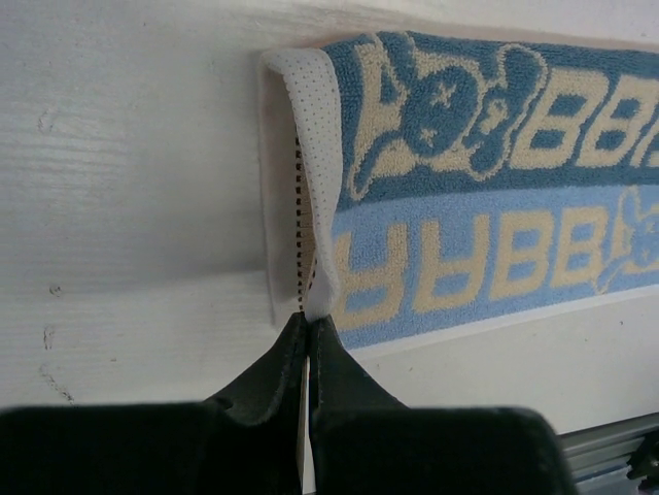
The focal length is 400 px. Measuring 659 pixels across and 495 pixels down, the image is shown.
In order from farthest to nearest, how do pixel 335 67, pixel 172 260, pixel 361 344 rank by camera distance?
pixel 361 344 > pixel 172 260 > pixel 335 67

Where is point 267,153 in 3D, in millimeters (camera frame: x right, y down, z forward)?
(-25, -36, 148)

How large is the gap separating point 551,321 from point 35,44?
0.291 metres

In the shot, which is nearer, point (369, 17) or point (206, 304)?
point (369, 17)

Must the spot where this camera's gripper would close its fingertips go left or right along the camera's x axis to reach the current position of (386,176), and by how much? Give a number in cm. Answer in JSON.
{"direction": "right", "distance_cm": 2.8}

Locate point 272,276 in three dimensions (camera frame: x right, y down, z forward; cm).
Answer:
(-2.8, 1.1, 17.5)

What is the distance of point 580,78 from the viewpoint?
168 mm

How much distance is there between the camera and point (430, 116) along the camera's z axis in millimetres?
151

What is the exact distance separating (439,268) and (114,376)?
15.2cm

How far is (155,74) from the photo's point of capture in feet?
0.407

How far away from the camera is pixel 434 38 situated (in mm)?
143

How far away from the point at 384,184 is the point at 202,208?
7.0 cm

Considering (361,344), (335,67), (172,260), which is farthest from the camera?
(361,344)

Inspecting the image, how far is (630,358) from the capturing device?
32.8cm

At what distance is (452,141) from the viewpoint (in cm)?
16.0

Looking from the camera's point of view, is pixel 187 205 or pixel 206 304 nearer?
pixel 187 205

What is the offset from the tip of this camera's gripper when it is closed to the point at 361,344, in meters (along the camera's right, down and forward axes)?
(0.020, 0.021, 0.044)

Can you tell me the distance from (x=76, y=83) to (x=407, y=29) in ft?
0.359

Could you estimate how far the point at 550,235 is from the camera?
204mm

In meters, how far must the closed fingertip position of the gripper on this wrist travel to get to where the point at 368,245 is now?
0.039

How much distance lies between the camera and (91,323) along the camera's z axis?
0.518ft

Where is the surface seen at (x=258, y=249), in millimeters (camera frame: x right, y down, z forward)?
(-32, -1, 166)

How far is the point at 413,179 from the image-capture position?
0.161 meters

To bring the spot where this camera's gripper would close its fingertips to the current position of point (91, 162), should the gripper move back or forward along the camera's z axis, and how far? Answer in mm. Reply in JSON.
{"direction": "back", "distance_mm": 18}

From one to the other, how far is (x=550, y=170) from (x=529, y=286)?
0.064m

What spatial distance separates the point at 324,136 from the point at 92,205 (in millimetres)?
83

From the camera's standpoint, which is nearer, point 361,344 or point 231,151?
point 231,151
